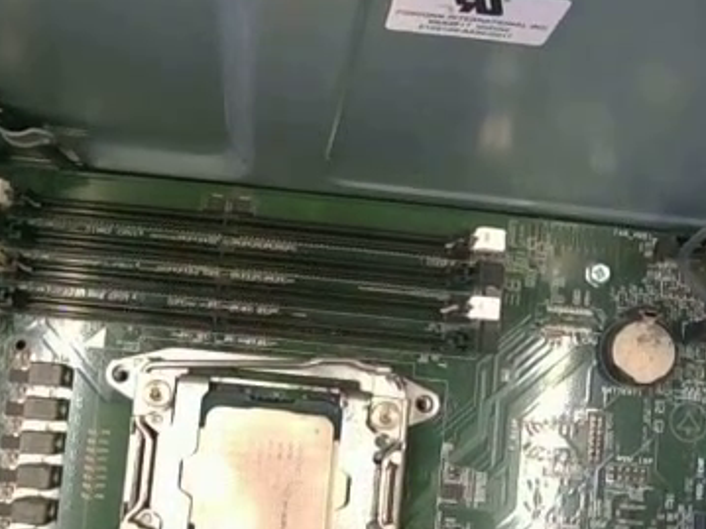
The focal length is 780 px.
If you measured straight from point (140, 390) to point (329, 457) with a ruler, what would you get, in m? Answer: Approximately 0.061 metres.
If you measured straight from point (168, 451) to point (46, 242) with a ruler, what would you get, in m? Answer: Approximately 0.076 metres.
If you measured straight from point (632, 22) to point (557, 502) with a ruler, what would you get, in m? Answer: Approximately 0.154 metres.
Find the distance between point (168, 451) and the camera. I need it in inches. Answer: Approximately 9.0 inches.
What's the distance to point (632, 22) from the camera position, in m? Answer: Approximately 0.146 metres.
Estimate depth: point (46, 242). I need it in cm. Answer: Approximately 23.8 centimetres.
